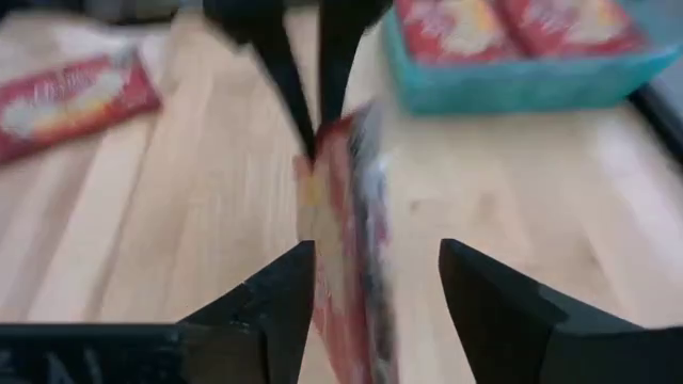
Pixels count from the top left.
The picture puts pixel x=633, y=111 at a depth of 354 millimeters.
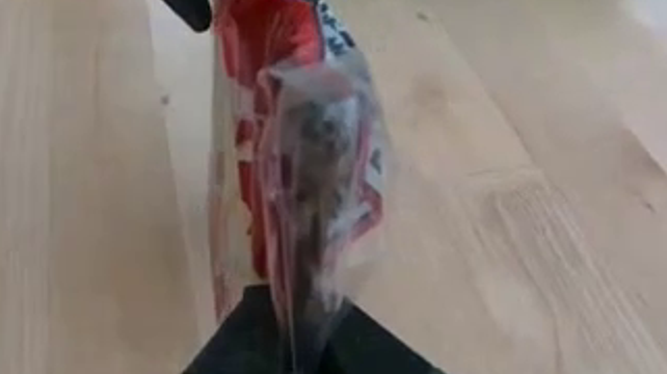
The picture puts pixel x=59, y=57 at a depth of 291 millimeters.
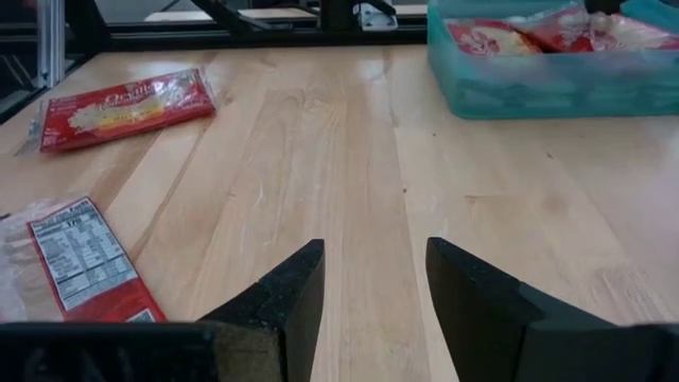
The picture puts pixel x=424, y=123 at a depth of 339 millimeters.
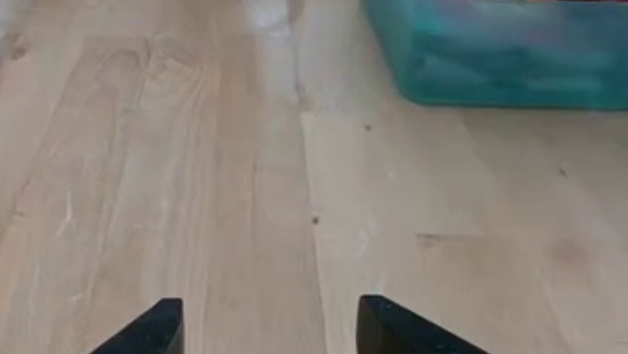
The picture puts pixel x=456, y=20 at a depth of 318 millimeters.
